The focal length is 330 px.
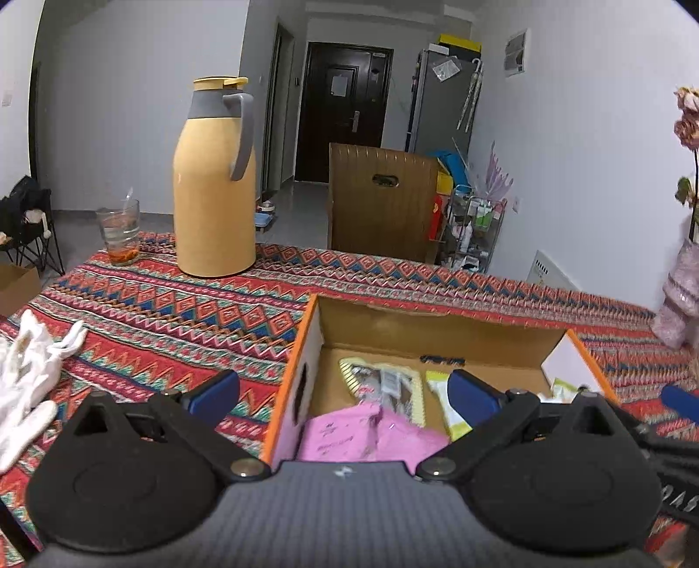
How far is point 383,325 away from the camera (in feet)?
1.183

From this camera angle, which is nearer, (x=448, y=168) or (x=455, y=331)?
(x=455, y=331)

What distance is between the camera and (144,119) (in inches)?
86.20

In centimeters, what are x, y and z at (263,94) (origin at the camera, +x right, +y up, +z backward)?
(-79.7, 193.5, -271.2)

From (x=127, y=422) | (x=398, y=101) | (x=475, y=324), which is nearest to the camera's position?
(x=127, y=422)

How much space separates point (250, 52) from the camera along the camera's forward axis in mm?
2094

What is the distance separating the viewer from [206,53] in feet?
6.317

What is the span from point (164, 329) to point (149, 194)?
2869 mm

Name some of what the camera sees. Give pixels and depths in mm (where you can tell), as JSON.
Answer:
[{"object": "drinking glass", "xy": [119, 232]}, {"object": "striped yellow-edged packet", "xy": [384, 385], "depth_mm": 307}, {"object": "red patterned tablecloth", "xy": [174, 306], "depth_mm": 408}]

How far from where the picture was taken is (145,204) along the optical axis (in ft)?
8.536

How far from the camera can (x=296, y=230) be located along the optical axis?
9.167 feet

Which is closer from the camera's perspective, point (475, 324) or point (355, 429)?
point (355, 429)

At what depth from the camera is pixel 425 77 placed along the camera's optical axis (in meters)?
2.350

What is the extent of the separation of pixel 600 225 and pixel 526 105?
105.8 cm

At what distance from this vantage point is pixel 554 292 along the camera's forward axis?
587 mm

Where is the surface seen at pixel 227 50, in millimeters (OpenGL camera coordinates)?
(-925, 1894, -1931)

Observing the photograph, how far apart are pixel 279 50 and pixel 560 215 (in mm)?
3320

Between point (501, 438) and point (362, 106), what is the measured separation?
4.765 metres
